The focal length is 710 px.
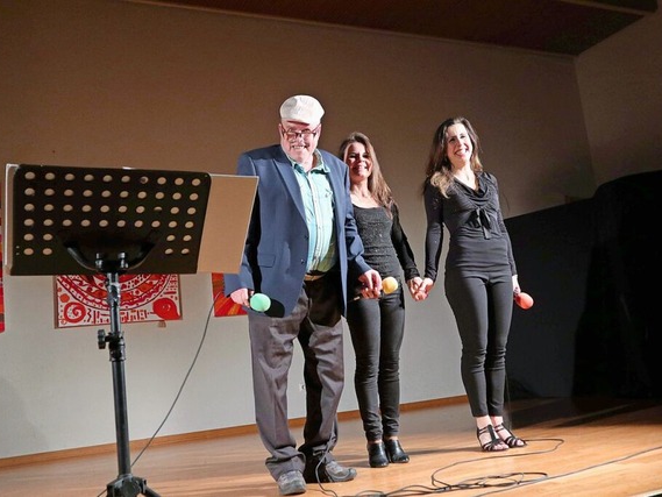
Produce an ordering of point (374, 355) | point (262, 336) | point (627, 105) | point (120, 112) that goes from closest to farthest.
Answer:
point (262, 336)
point (374, 355)
point (120, 112)
point (627, 105)

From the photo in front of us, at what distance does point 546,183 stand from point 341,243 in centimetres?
473

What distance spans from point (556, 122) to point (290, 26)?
2.76 m

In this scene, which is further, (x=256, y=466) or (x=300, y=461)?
(x=256, y=466)

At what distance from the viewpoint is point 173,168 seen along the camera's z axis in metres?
5.23

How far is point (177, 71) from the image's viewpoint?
5.45 m

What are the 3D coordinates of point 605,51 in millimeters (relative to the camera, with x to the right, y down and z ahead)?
(2619, -1875, 6762)

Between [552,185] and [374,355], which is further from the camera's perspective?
[552,185]

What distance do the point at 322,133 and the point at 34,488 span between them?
355 centimetres

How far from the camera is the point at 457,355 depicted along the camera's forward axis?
19.7 feet

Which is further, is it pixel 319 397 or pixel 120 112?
pixel 120 112

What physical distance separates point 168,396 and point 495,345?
2835 mm

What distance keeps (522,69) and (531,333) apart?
124 inches

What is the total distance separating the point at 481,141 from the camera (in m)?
6.50

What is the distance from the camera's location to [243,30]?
5.73 m

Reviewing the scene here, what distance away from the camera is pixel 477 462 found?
2575 millimetres

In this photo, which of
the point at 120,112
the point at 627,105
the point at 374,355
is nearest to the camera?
the point at 374,355

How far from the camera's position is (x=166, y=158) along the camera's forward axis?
5316 millimetres

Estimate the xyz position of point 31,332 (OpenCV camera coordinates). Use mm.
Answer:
(-1989, 557, 4753)

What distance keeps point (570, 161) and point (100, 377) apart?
4.69 meters

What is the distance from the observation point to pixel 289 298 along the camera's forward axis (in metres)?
2.27

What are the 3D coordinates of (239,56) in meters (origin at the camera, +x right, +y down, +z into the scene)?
(-0.73, -1.53, 5.67)

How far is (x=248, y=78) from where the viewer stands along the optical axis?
5678 millimetres
